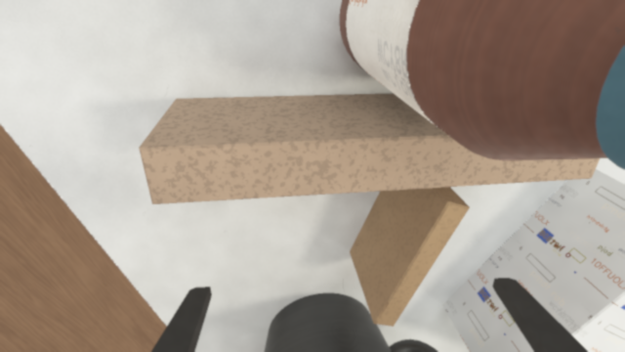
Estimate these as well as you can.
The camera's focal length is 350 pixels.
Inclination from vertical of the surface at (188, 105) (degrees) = 0 degrees
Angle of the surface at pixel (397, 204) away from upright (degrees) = 0 degrees
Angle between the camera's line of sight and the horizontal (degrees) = 61 degrees
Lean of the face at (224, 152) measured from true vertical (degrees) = 88 degrees
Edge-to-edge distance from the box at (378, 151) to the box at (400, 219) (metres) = 0.01 metres
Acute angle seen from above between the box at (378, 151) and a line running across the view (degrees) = 1 degree
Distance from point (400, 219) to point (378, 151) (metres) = 0.06 metres
